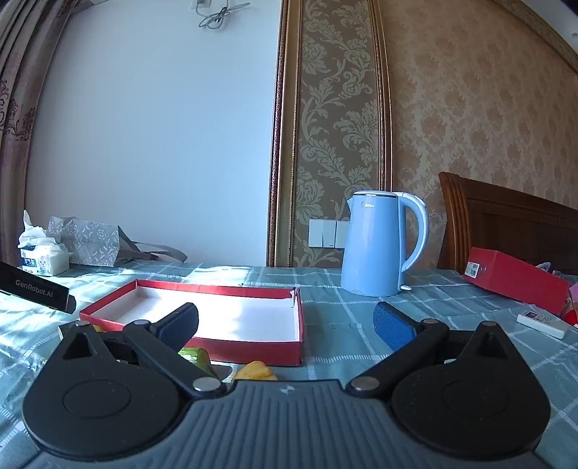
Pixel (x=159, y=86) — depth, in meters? Depth: 0.85 meters.
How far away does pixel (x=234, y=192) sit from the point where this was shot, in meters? 0.89 meters, roughly.
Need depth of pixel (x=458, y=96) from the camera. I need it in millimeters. Approximately 883 millimeters.
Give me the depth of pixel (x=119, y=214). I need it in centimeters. Roughly 90 centimeters from the viewpoint.
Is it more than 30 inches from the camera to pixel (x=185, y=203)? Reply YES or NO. YES
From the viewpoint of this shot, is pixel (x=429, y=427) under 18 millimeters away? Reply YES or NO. NO
